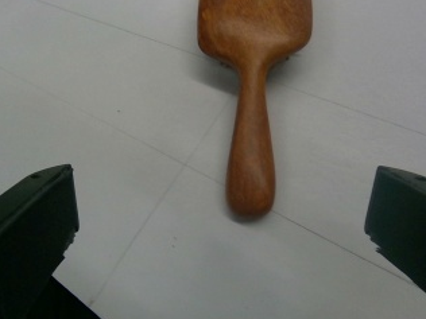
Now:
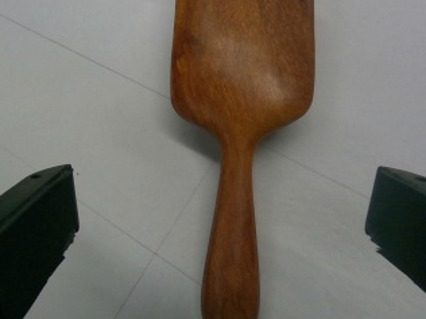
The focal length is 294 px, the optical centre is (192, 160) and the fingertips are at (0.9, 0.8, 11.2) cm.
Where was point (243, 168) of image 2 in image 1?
[257, 83]
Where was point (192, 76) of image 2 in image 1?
[215, 20]
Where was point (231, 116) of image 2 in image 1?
[246, 45]
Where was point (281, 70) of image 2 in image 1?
[284, 11]
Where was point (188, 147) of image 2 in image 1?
[210, 86]
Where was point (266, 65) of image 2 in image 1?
[273, 7]
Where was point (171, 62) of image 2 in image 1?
[198, 15]
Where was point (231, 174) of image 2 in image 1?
[246, 87]
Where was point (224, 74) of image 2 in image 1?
[240, 16]
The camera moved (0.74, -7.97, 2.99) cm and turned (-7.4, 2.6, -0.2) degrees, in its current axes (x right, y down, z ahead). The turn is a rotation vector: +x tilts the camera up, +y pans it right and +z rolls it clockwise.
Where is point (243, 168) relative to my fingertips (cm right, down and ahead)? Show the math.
Match in image 1: (257, 83)
Lens distortion: small
Corrected for the turn = (257, 83) rotated by (7.4, -2.6, 0.2) degrees = (246, 42)
Shift in y = 42 - 168 = -126 px
Pixels from centre = 42 - 160 = -118 px
Depth = (focal length * move down - pixels from centre * move ahead) / shift = (294 * (-7.97) - (-118) * 2.99) / (-126) = (-2343.18 - (-352.82)) / (-126) = -1990.36 / (-126) = 15.8 cm
Right of the camera = (x - centre x) * depth / focal length = (243 - 192) * 15.8 / 294 = 2.7 cm
Down from the camera = (y - centre y) * depth / focal length = (168 - 160) * 15.8 / 294 = 0.4 cm
Offset = (right, down, depth) - fingertips = (2.7, 0.4, 15.8) - (0.9, 0.8, 11.2) = (1.8, -0.4, 4.6) cm
If I closed now, would that point be between the fingertips? no
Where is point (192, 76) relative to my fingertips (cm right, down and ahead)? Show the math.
Match in image 1: (215, 20)
Lens distortion: small
Corrected for the turn = (215, 20) rotated by (7.4, -2.6, 0.2) degrees = (203, -29)
Shift in y = -29 - 76 = -105 px
Pixels from centre = -29 - 160 = -189 px
Depth = (focal length * move down - pixels from centre * move ahead) / shift = (294 * (-7.97) - (-189) * 2.99) / (-105) = (-2343.18 - (-565.11)) / (-105) = -1778.07 / (-105) = 16.9 cm
Right of the camera = (x - centre x) * depth / focal length = (192 - 192) * 16.9 / 294 = 0.0 cm
Down from the camera = (y - centre y) * depth / focal length = (76 - 160) * 16.9 / 294 = -4.8 cm
Offset = (right, down, depth) - fingertips = (0.0, -4.8, 16.9) - (0.9, 0.8, 11.2) = (-0.9, -5.6, 5.7) cm
If I closed now, would that point be between the fingertips? no
